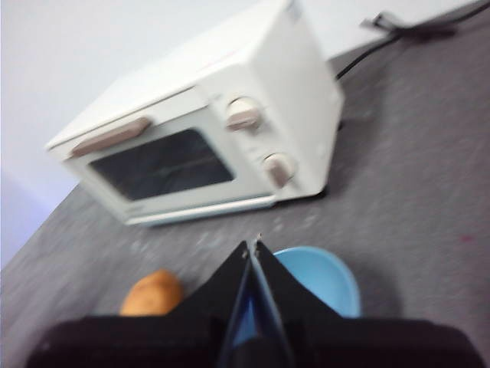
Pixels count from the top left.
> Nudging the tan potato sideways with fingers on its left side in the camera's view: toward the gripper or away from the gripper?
toward the gripper
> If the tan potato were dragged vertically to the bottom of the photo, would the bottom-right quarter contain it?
no
